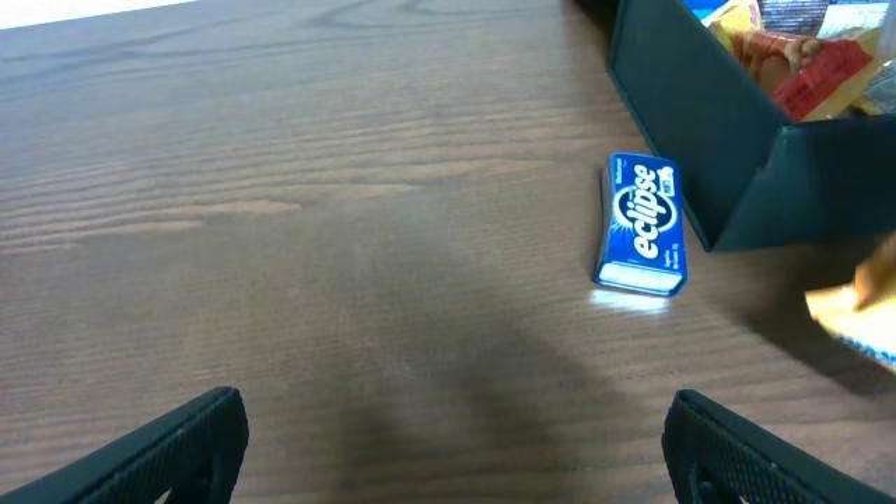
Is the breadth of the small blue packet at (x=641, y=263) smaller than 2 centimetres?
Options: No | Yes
No
